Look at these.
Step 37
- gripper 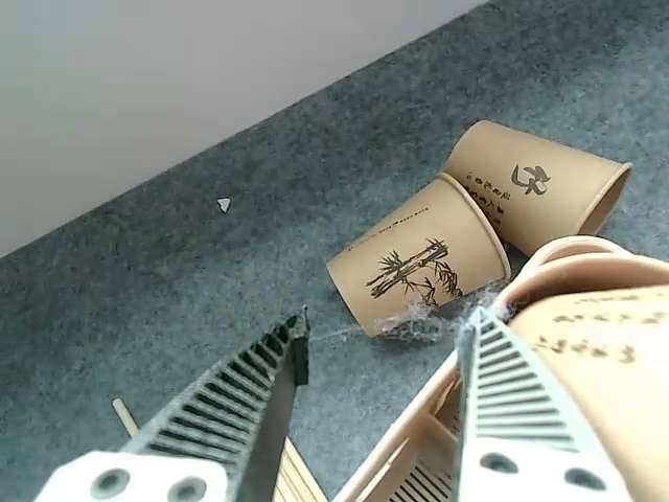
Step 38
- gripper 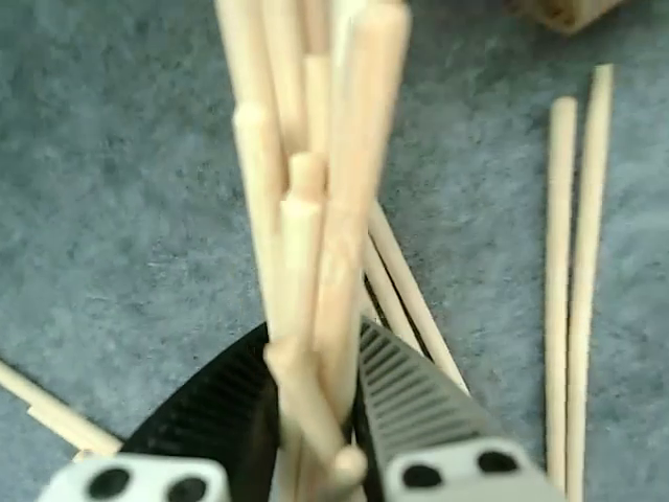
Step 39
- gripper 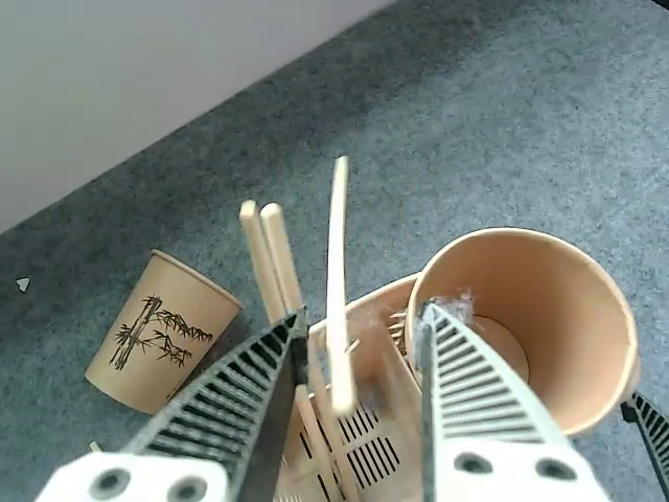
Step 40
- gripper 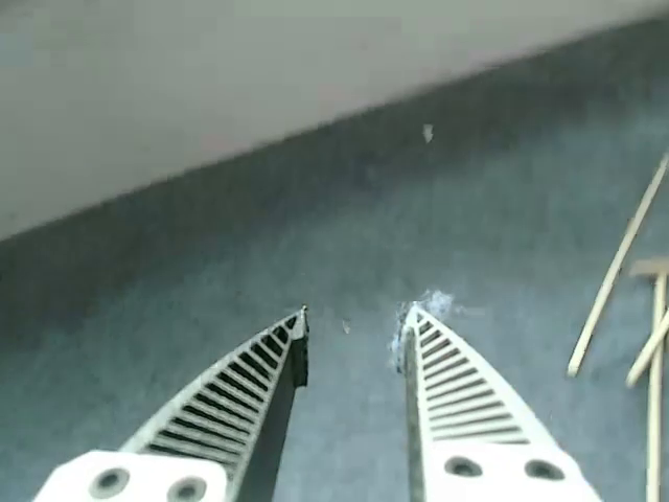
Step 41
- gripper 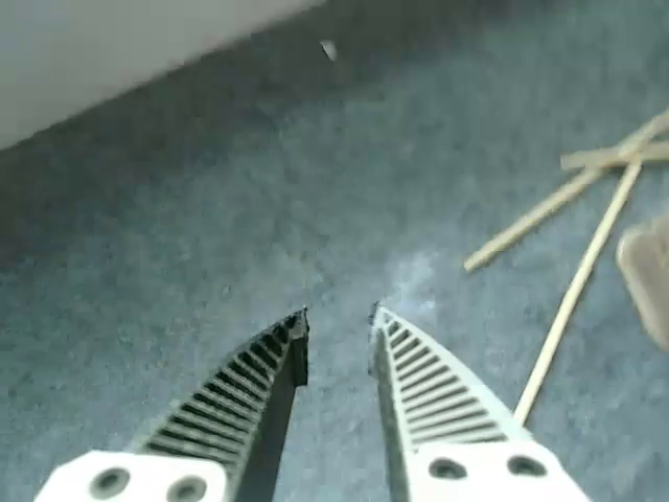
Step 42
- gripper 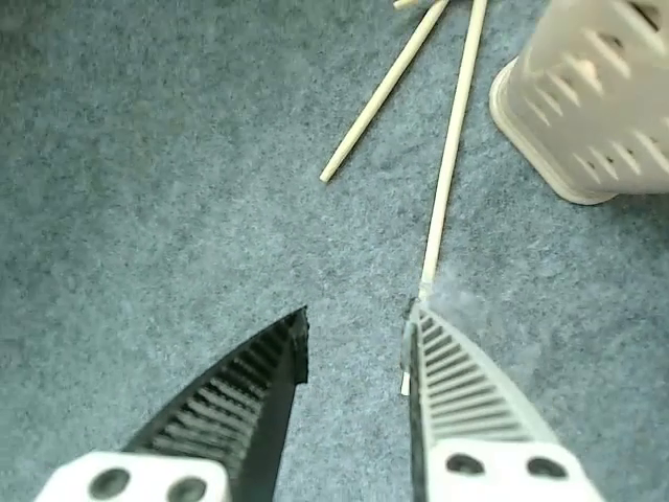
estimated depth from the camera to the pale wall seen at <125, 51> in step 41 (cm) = 36.6
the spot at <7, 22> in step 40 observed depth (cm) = 33.1
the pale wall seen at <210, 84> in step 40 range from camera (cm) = 40.2
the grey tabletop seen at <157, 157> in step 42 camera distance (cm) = 24.1
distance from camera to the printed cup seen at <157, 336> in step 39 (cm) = 29.6
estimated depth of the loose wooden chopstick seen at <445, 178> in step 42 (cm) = 21.5
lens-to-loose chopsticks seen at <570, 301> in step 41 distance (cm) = 24.6
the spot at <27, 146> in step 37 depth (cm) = 31.5
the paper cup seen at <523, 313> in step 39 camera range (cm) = 21.5
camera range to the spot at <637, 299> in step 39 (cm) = 34.5
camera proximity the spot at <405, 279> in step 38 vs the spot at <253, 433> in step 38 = spot at <253, 433> in step 38
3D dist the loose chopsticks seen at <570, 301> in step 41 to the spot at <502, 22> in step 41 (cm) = 19.5
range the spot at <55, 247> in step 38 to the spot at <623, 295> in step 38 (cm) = 17.0
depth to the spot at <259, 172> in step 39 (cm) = 41.7
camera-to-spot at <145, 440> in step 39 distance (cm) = 8.4
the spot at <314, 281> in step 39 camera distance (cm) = 36.6
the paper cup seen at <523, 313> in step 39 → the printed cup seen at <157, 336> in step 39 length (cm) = 21.4
